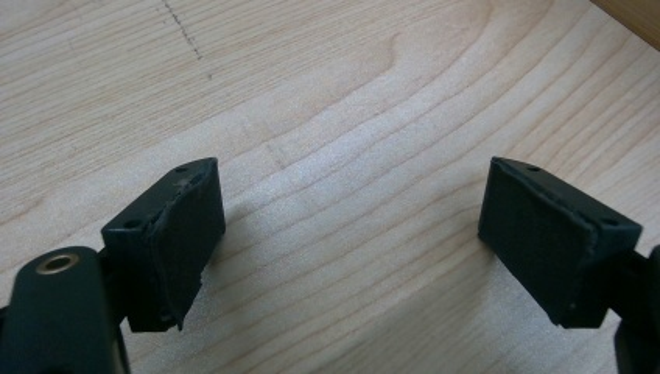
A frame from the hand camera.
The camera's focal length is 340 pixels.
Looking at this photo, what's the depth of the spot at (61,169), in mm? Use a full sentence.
The camera is separated from the spot at (61,169) by 108 millimeters.
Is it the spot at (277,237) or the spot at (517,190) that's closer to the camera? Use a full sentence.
Between the spot at (277,237) and the spot at (517,190), the one closer to the camera is the spot at (517,190).
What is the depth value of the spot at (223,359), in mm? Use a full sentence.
The picture puts the spot at (223,359) at a depth of 87 millimeters.
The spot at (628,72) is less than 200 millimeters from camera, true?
Yes
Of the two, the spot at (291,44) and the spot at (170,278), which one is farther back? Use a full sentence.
From the camera's viewpoint, the farther of the spot at (291,44) and the spot at (170,278) is the spot at (291,44).
